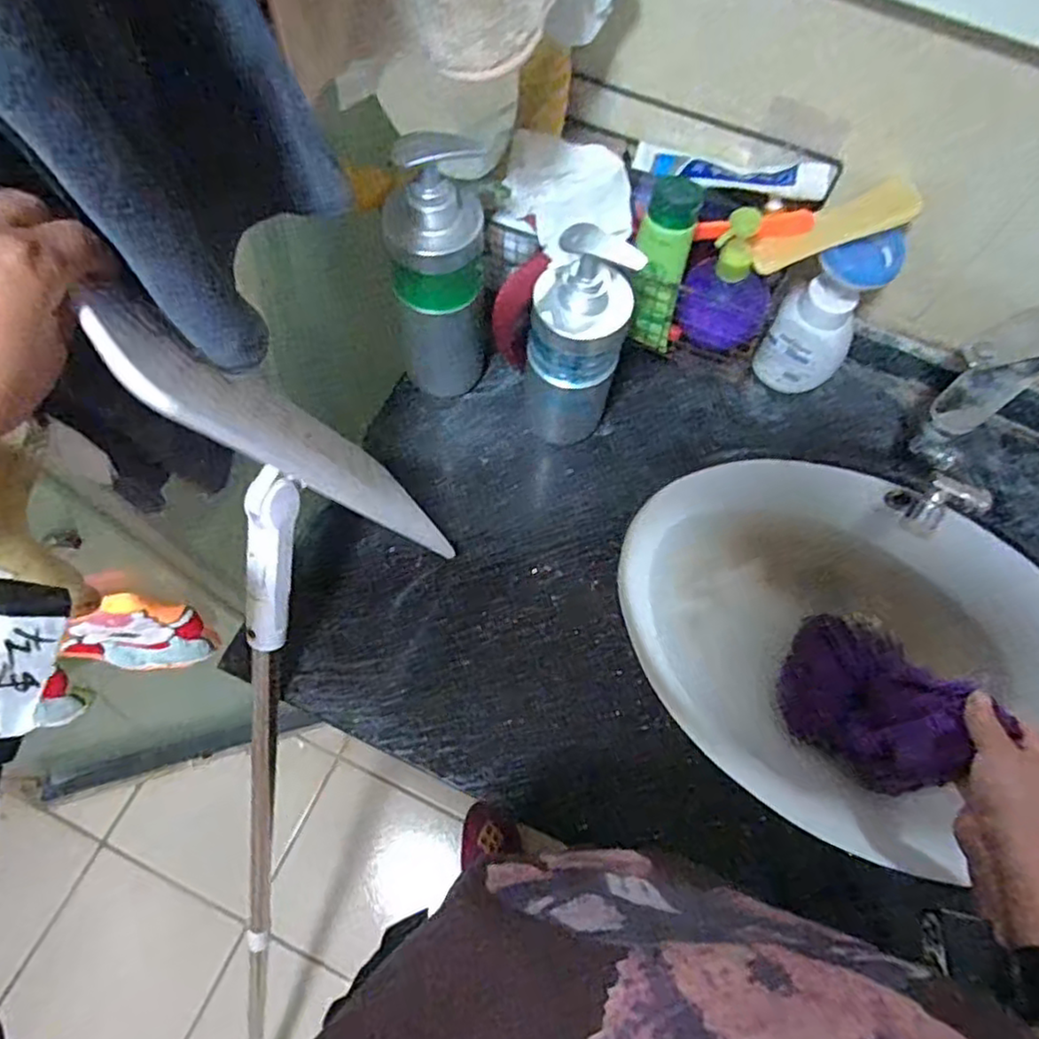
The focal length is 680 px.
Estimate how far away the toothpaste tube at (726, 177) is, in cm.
58.0
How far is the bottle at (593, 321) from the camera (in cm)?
56.7
